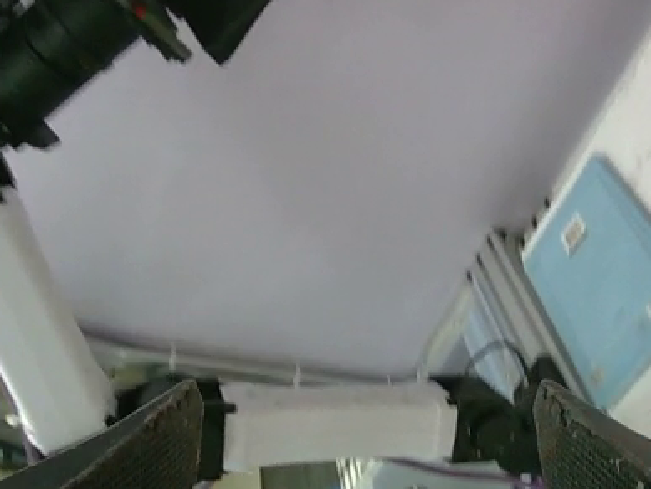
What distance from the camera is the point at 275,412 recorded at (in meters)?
0.51

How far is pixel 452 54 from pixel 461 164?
0.448 feet

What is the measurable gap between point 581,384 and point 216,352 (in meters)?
0.50

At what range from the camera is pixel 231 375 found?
90.2 cm

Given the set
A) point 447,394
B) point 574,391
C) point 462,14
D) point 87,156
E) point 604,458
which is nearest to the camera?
point 604,458

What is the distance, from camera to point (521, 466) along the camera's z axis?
1.827ft

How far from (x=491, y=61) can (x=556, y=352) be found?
31.3cm

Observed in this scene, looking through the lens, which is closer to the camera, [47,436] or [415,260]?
[47,436]

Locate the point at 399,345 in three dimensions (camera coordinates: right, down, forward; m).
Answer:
(0.109, 0.150, 0.951)

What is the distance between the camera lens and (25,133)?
1.471 feet

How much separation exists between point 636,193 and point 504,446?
0.27 metres

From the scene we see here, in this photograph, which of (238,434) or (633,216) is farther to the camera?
(633,216)

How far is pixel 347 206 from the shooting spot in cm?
79.1

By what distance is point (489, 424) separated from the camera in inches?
21.35

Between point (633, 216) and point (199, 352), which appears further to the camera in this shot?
point (199, 352)

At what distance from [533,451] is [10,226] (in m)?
0.45

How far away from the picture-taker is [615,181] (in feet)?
2.05

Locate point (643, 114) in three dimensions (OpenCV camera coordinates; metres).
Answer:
(0.305, -0.124, 0.617)

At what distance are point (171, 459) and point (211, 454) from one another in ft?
1.28

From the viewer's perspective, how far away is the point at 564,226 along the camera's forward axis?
2.237 feet

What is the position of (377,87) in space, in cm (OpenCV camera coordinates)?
(5.6, -16.3, 70.3)

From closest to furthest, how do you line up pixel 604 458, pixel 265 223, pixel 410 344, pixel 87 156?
pixel 604 458 < pixel 87 156 < pixel 265 223 < pixel 410 344

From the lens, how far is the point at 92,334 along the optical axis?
2.853ft
